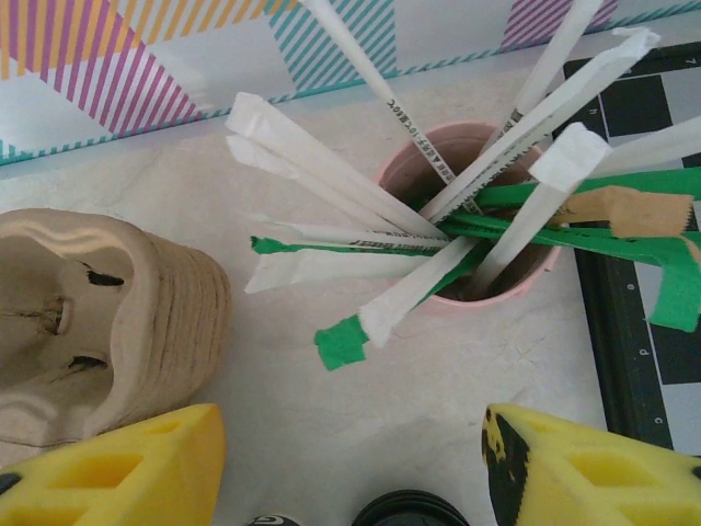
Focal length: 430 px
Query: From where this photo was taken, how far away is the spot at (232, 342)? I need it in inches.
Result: About 13.1in.
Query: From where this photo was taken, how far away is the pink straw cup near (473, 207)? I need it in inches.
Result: About 9.8in.
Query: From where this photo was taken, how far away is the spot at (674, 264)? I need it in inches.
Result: About 5.4in.
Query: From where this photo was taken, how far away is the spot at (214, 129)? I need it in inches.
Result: About 15.0in.
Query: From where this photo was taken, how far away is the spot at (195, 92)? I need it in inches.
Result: About 13.9in.
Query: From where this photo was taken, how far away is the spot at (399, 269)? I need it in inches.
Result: About 7.7in.
